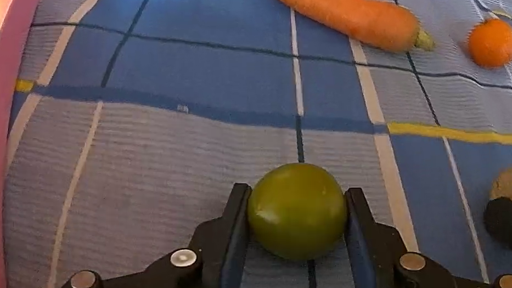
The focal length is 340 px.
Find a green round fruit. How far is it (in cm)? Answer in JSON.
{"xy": [297, 213], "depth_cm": 9.9}
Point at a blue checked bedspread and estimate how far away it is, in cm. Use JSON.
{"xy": [169, 82], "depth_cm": 15.5}
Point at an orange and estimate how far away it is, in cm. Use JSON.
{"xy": [492, 43], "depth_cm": 21.0}
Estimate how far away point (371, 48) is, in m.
0.211
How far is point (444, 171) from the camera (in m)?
0.156
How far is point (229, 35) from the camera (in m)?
0.186
